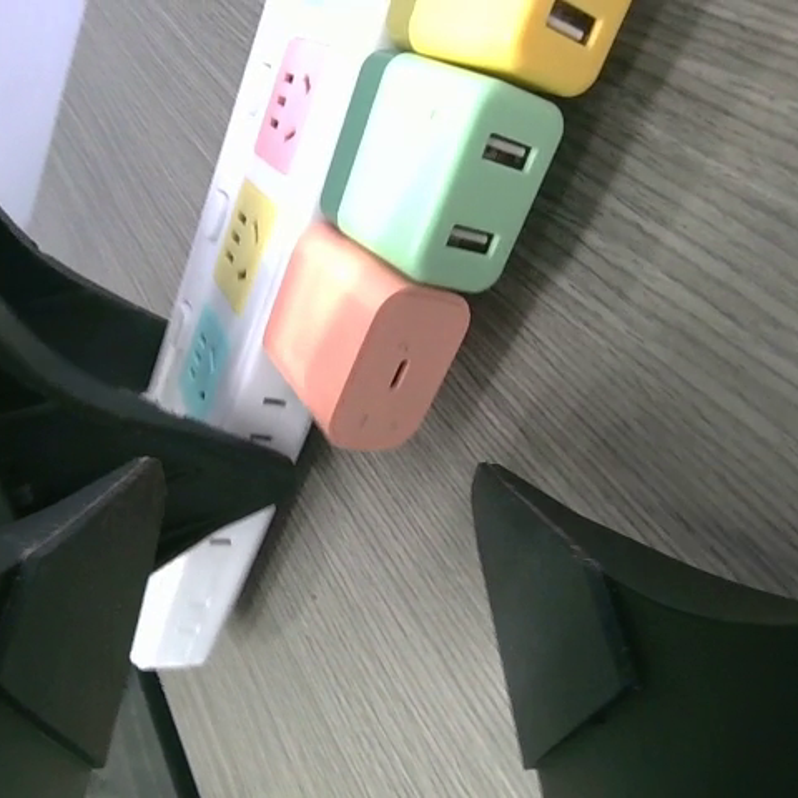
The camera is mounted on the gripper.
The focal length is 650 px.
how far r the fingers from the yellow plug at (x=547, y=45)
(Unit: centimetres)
approx. 9.9 centimetres
